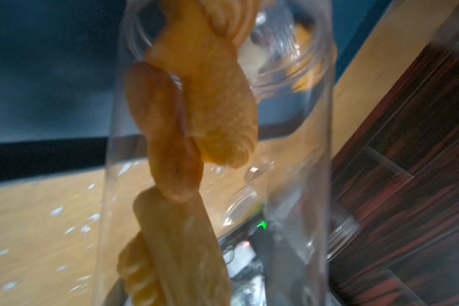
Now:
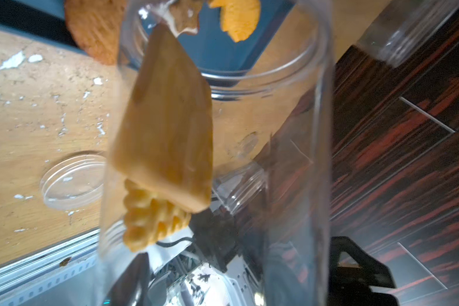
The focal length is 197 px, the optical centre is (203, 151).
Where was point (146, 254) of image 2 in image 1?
moved
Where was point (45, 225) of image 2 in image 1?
hidden
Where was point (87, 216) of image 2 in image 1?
hidden
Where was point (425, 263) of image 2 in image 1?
out of view
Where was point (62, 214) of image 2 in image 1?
hidden
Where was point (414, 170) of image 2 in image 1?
out of view
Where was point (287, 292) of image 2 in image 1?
on the gripper
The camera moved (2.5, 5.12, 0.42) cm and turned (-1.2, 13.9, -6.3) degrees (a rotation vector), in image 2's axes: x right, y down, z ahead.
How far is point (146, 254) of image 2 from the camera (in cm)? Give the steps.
Match in image 1: it moved, so can't triangulate
Depth ≈ 9.0 cm
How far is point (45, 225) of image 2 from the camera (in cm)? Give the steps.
Match in image 1: hidden, so can't triangulate
Depth ≈ 23.1 cm
